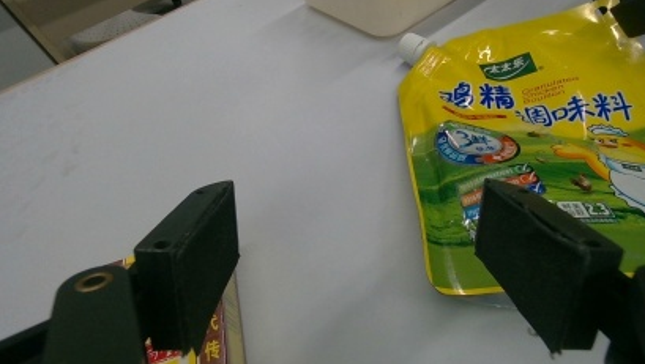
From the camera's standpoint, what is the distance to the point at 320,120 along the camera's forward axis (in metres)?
0.241

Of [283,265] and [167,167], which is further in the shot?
[167,167]

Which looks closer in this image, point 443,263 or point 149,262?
point 149,262

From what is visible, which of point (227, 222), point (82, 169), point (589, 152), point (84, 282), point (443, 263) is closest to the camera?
point (84, 282)

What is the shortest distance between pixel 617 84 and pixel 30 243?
0.375m

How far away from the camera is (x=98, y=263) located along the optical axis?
0.199 m

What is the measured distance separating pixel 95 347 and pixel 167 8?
2.184 metres

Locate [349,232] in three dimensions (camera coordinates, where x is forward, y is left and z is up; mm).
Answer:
(183, -14, -27)

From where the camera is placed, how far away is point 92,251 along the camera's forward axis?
206mm

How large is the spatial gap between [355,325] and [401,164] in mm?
96

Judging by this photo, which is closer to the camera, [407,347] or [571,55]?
[407,347]

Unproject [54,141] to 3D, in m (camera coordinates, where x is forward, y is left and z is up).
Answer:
(0.285, 0.225, 0.034)

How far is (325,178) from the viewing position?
208 mm

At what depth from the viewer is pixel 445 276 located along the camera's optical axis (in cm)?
13.6

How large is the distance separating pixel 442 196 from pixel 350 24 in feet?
0.679

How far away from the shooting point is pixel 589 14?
0.769 ft

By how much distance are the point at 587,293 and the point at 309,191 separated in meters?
0.154

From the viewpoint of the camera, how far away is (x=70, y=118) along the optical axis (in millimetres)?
300

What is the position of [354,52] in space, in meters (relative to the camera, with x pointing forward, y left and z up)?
(0.285, -0.026, 0.108)

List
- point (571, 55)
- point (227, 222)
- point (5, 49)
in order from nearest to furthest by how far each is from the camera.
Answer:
point (227, 222), point (571, 55), point (5, 49)

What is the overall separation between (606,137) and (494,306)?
0.115 meters

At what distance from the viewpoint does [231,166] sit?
0.229 metres

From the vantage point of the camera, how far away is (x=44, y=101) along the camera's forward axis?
0.327 metres
